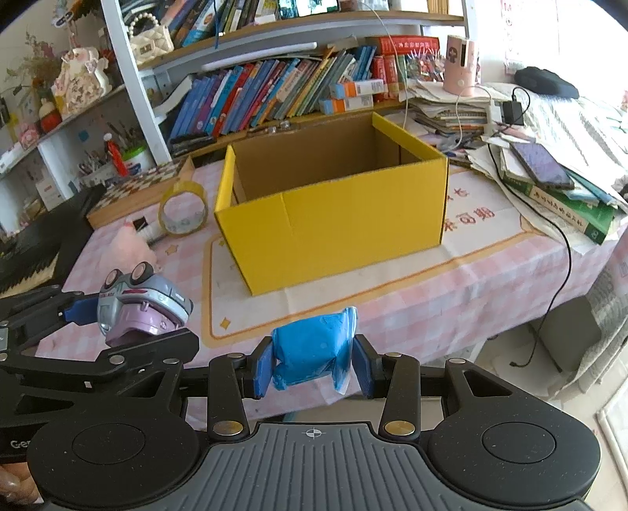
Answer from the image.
Who is nearer to the camera, point (468, 88) or point (410, 214)?
point (410, 214)
In the actual world, point (169, 261) is how far from point (528, 85) (cm)?
147.4
How far from the camera would you say point (324, 190) is (cm)?
26.6
in the picture how much farther away point (528, 85) is than point (169, 261)
[cm]
41.4
Find the distance between point (312, 222) and the camera. [cm]
28.7
Please tell me the depth of point (538, 109) as seen from the camera. [cm]
81.1
